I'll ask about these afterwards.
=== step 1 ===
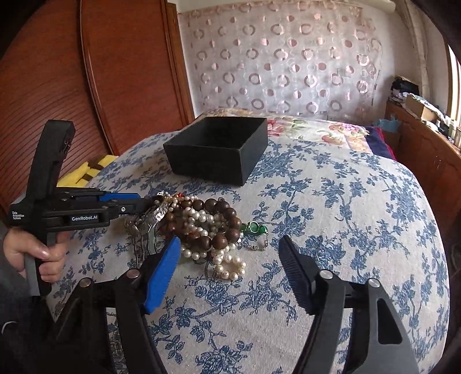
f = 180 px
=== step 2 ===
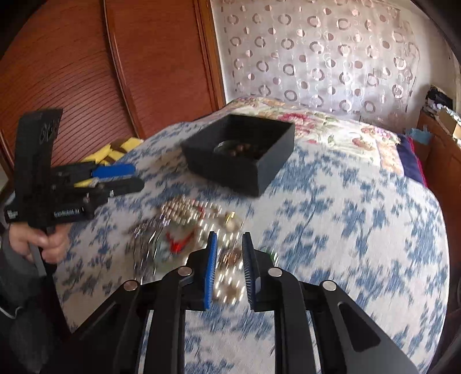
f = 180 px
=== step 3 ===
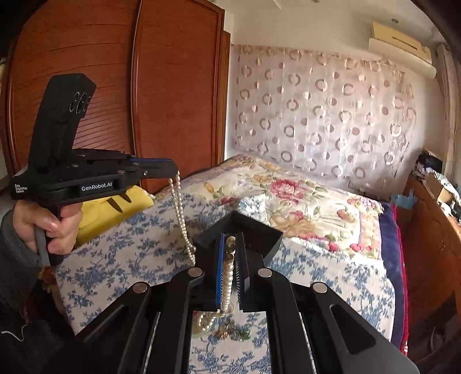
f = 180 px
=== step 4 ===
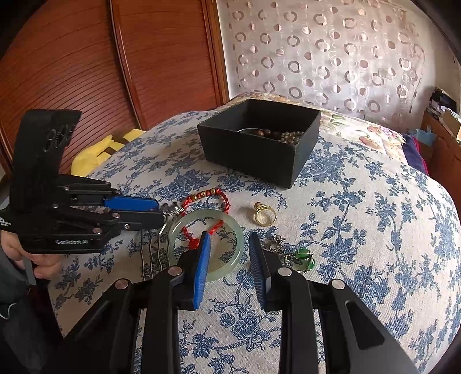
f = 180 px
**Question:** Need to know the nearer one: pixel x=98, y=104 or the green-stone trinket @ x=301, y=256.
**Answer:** the green-stone trinket @ x=301, y=256

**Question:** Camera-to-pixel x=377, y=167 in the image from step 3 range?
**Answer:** Estimated at 147.8 centimetres.

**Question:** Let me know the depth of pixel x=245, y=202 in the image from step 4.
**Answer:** About 18.8 centimetres from the camera.

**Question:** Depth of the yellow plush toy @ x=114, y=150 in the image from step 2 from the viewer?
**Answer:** Estimated at 59.9 centimetres.

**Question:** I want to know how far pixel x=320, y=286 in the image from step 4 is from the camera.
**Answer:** It's 6.9 centimetres away.

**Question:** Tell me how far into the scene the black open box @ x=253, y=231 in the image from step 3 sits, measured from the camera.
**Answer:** 38.3 centimetres.

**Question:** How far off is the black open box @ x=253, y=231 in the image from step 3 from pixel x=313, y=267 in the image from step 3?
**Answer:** Estimated: 15.6 centimetres.

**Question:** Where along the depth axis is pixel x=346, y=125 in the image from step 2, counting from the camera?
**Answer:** Approximately 95.0 centimetres.

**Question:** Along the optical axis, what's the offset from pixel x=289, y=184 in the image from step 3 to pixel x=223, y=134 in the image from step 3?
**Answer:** Pixel x=223, y=134 in the image from step 3 is 108.1 centimetres farther back.

